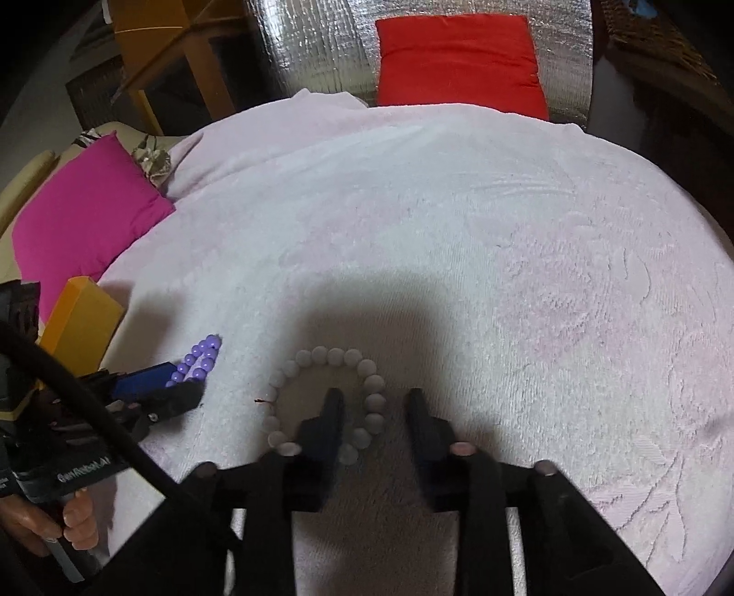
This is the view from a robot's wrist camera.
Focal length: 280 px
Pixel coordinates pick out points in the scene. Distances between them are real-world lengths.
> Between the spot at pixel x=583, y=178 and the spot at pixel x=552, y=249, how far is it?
Just about 0.165 metres.
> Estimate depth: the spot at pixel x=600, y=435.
The depth is 0.095 metres.
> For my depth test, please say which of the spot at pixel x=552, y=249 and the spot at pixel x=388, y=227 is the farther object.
the spot at pixel x=388, y=227
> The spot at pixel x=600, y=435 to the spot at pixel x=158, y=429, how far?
It's about 0.264 metres.
